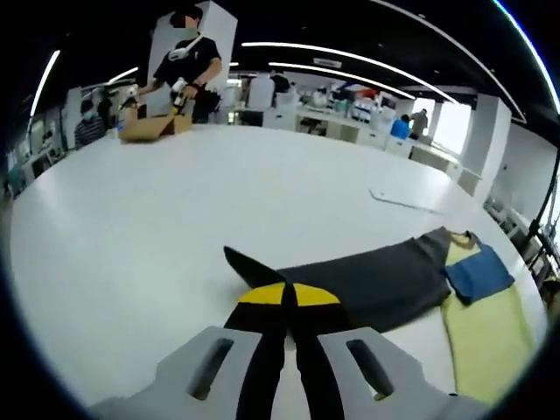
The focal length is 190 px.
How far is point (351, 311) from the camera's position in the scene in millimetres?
166

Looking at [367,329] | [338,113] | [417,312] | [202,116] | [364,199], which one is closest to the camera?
[367,329]

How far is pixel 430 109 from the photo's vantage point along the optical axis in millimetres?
4021

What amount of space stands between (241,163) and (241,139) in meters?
0.262

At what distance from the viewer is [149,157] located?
0.469m

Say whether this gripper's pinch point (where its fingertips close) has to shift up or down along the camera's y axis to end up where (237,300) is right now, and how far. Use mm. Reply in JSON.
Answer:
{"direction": "down", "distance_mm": 46}

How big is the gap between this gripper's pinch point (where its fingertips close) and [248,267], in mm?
33

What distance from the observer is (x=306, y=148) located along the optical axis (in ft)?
2.192

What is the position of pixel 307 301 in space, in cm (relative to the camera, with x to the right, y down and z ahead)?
(1.0, 5.1, 8.9)

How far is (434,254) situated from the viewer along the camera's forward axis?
0.800 feet

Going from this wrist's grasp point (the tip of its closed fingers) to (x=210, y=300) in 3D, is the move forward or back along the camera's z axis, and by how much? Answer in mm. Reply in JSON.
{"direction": "forward", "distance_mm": 36}

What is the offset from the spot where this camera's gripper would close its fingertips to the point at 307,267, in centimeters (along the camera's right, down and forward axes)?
(2.6, 2.4, 9.1)

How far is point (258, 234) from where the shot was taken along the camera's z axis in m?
0.258

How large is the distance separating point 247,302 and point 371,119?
105.17 inches

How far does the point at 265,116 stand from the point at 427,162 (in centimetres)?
278.1

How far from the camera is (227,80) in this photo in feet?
7.730

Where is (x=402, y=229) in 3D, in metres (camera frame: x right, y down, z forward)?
(0.222, 0.046, 0.308)

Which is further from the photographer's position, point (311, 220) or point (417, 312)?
point (311, 220)

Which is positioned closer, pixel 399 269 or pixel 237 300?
pixel 237 300

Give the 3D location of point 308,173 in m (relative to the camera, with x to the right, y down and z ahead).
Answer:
(0.051, -0.082, 0.463)

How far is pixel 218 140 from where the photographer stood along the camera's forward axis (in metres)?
0.654

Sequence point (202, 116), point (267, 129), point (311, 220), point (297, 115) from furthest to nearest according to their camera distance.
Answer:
point (297, 115)
point (202, 116)
point (267, 129)
point (311, 220)

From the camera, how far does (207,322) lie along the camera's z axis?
13.9 centimetres

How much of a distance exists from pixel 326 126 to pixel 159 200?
15.770 feet

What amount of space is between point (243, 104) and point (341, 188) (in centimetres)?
213.0

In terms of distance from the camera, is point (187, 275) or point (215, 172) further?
point (215, 172)

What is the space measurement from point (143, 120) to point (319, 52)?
5631 mm
